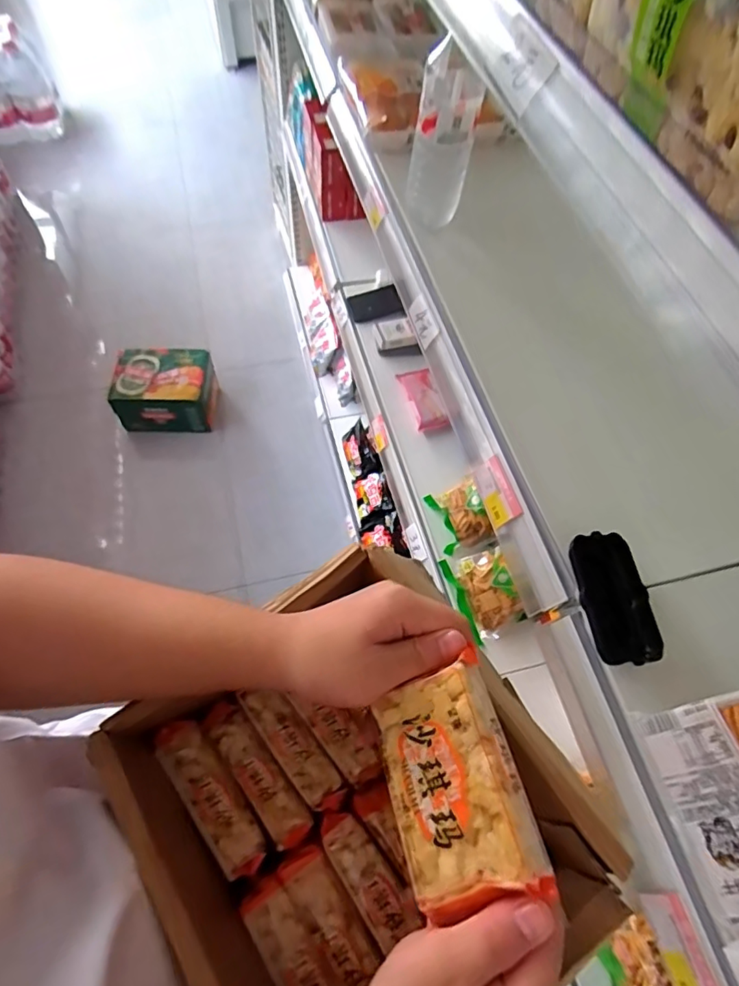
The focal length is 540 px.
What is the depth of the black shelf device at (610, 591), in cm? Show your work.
Endpoints: (595, 532), (636, 666)
Physical size ~ 11.9 cm
Apparent size = sqrt((636 - 595)**2 + (666 - 532)**2) = 140 px
Depth = focal length * physical size / apparent size = 540 * 11.9 / 140 = 45.9 cm
